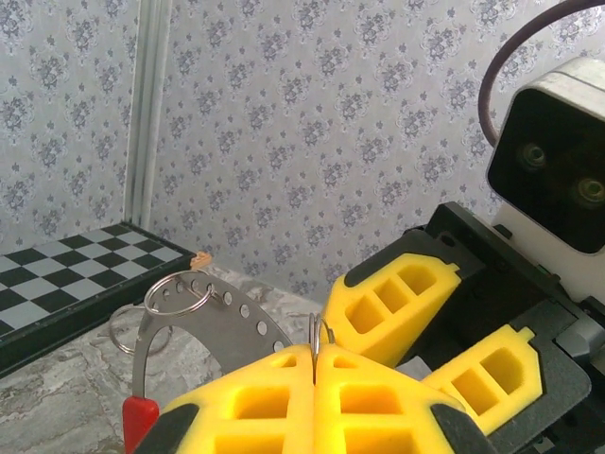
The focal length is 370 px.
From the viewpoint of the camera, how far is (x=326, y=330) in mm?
116

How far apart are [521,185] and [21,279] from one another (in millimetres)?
597

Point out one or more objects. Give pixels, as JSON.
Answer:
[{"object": "keyring", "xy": [318, 333]}]

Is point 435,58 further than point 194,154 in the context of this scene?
No

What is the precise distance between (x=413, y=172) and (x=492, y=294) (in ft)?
1.83

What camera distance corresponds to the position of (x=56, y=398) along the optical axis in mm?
395

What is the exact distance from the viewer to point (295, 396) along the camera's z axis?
6.6 centimetres

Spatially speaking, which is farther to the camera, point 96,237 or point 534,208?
point 96,237

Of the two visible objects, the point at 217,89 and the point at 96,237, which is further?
the point at 217,89

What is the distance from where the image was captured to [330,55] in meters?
0.66

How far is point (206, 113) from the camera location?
75.8 cm

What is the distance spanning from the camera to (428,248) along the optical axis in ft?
0.44

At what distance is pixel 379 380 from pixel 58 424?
0.43 meters

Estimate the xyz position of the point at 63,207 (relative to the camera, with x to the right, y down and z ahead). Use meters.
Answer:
(-0.455, -0.037, 0.687)

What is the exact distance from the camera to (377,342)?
0.12m

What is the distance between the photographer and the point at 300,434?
56 mm

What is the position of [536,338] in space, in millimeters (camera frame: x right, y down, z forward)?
(70, 34, 112)

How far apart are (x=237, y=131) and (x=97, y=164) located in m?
0.28
